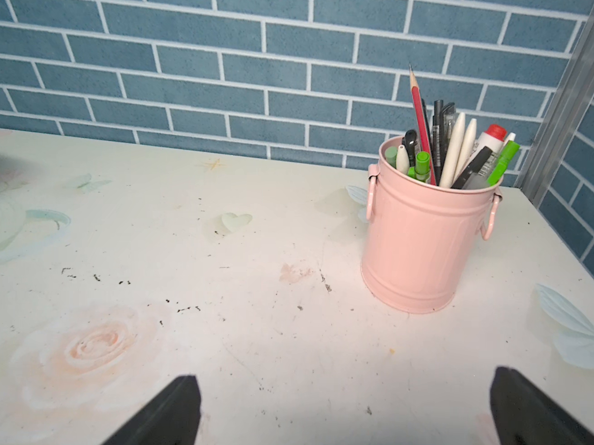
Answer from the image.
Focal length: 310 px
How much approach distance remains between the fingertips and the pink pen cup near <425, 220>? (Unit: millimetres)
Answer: 136 millimeters
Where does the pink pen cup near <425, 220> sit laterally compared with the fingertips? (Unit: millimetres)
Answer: right by 63 millimeters
